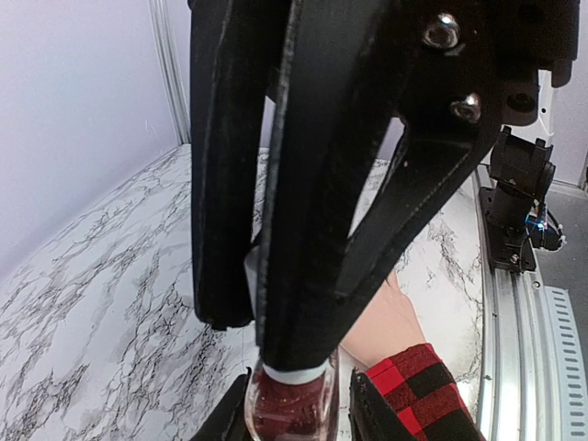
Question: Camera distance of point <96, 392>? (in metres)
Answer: 0.242 metres.

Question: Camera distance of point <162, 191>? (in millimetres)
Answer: 569 millimetres.

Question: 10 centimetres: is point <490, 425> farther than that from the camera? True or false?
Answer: True.

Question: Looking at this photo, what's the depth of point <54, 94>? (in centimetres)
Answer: 44.4 centimetres.

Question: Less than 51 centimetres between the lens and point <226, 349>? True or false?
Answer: True.

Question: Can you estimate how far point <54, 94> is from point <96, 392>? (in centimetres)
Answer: 55.2 centimetres.

